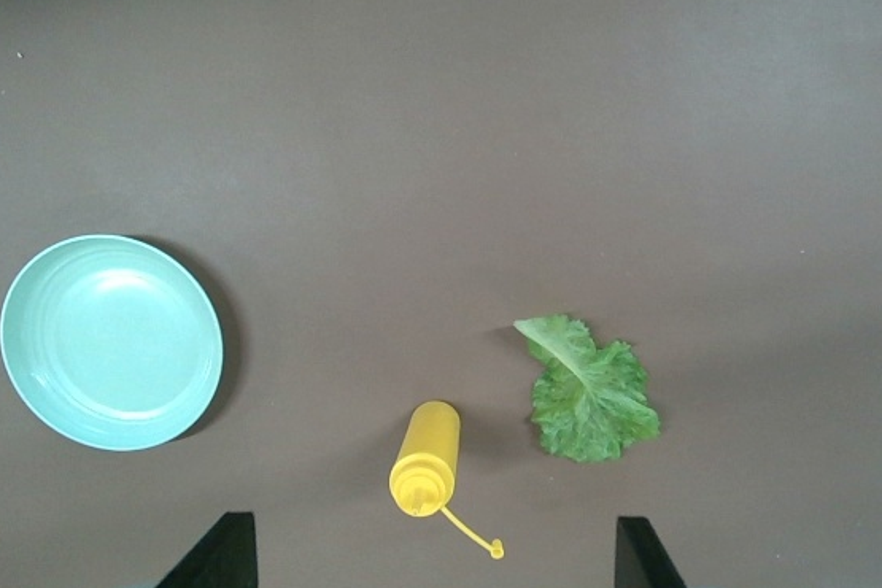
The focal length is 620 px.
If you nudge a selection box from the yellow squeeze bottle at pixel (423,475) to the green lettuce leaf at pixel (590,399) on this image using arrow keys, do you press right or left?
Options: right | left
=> right
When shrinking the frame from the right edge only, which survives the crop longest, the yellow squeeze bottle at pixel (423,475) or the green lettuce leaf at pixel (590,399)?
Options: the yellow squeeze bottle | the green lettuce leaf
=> the yellow squeeze bottle
